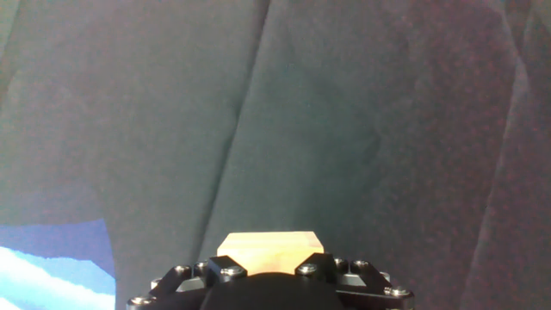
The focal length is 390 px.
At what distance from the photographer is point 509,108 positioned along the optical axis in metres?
0.32

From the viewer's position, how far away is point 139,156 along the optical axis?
32.8 centimetres

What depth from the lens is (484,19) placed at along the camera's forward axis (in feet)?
1.05

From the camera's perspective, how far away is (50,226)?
0.33m

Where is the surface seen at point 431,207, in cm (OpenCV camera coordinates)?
(12.5, 4.5, 31.6)

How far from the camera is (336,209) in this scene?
0.32m

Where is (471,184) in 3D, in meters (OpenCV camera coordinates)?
(0.156, 0.027, 0.316)

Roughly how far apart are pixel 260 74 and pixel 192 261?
0.543 ft

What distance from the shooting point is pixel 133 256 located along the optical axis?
0.33 meters

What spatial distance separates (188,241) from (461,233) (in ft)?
0.73

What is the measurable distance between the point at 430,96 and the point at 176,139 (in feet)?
0.70

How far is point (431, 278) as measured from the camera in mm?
314

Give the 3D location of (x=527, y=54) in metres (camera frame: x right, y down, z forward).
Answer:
(0.203, -0.079, 0.318)

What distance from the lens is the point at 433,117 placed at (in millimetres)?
319

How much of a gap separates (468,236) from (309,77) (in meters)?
0.18

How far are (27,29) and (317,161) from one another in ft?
0.90

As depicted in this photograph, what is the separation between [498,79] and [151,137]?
0.951 feet

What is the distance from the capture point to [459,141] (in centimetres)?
31.7
